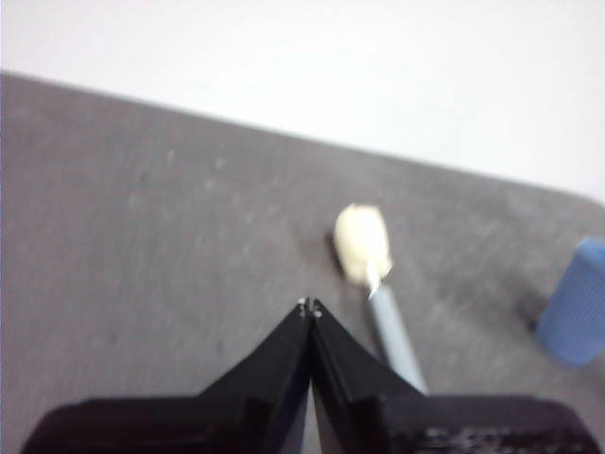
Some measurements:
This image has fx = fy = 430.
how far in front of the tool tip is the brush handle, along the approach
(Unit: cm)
Around 17.2 cm
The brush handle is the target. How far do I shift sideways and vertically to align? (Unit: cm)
Right by 7.1 cm and down by 13.7 cm
